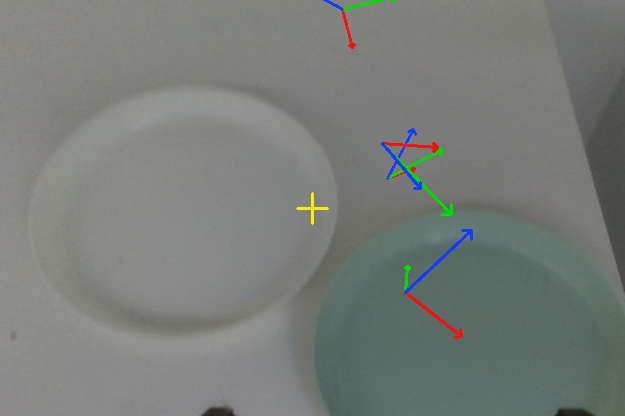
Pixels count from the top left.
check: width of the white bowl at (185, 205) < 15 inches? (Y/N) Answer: Y.
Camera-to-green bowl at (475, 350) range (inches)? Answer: 16.4 inches.
